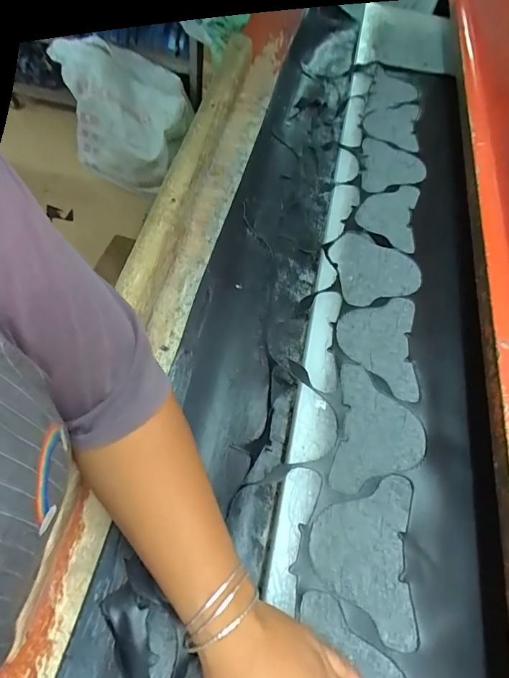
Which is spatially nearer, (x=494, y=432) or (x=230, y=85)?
(x=494, y=432)

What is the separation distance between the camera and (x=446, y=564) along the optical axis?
377 mm

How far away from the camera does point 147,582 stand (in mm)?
377

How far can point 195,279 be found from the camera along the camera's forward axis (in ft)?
1.78

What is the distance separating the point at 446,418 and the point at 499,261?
0.34m

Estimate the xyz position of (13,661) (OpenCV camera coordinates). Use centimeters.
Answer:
(-18.8, 25.2, 33.4)

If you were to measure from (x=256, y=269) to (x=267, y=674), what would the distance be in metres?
0.43

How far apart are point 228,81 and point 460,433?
1.975 feet

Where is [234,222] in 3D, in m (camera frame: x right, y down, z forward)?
(-0.027, -0.162, 0.592)

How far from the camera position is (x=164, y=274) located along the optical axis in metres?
0.52

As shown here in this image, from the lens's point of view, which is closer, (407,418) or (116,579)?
(116,579)

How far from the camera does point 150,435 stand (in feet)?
1.05

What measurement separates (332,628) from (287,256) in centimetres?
42.7

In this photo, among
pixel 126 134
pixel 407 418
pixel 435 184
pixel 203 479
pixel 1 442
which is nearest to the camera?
pixel 1 442

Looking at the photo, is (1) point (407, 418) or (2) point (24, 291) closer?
(2) point (24, 291)

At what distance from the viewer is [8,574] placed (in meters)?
0.22

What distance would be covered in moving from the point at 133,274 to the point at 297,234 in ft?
0.79

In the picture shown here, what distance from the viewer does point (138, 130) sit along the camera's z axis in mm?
1541

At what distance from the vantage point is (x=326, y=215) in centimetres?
63.5

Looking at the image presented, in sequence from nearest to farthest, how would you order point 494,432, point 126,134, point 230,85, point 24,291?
point 24,291 → point 494,432 → point 230,85 → point 126,134

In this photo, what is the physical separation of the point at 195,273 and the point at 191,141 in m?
0.21

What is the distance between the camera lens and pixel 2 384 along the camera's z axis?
212 mm

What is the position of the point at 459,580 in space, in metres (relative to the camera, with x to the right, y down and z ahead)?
(0.176, 0.208, 0.368)
